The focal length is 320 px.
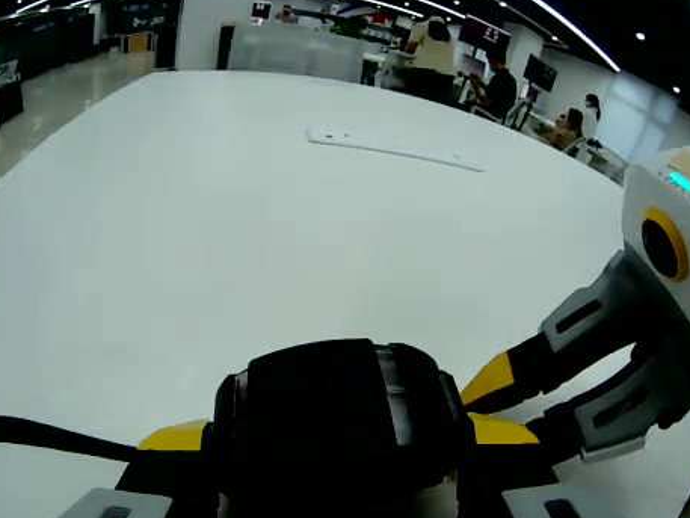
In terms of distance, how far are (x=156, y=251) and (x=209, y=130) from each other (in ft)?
0.842

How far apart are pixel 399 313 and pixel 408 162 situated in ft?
0.917

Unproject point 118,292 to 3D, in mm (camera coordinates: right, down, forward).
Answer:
(-151, 21, 174)

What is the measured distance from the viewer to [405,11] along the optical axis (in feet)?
16.613

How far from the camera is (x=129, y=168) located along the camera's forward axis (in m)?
0.289

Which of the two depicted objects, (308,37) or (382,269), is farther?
(308,37)

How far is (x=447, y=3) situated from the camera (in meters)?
4.807

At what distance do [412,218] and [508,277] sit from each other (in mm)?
110

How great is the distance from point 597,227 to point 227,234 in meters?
0.608

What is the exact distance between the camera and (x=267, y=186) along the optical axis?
0.304 metres

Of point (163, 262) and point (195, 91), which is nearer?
point (163, 262)

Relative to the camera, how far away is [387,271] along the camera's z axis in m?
0.243

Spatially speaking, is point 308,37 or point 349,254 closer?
point 349,254

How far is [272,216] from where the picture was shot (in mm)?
267

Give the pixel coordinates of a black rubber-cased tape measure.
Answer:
(332, 411)

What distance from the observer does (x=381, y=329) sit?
199 mm

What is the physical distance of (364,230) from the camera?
0.279 meters

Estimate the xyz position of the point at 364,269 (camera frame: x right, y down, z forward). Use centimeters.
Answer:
(1.5, 0.8, 24.0)
